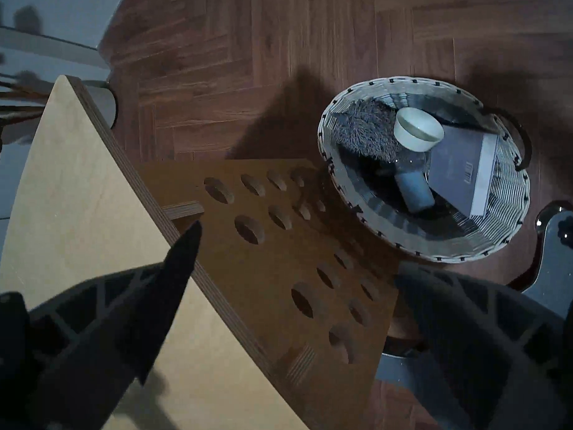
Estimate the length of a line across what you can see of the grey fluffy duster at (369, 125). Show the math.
Actual size ≈ 12.4 cm
Edge pixels: (361, 155), (377, 100)
Size in pixels = sqrt((377 - 361)^2 + (155 - 100)^2) = 57 px
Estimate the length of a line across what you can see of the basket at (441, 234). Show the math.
Actual size ≈ 42.0 cm
Edge pixels: (323, 112), (523, 218)
Size in pixels = sqrt((523 - 323)^2 + (218 - 112)^2) = 226 px
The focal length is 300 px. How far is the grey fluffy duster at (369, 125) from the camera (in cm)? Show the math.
Distance from the camera = focal length * actual size / size in pixels = 300 * 12.4 / 57 = 65.3 cm
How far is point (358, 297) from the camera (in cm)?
56.6
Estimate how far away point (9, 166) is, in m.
1.494
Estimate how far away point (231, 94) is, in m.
1.088
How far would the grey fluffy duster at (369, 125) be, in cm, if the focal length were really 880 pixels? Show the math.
Distance from the camera = focal length * actual size / size in pixels = 880 * 12.4 / 57 = 191.4 cm
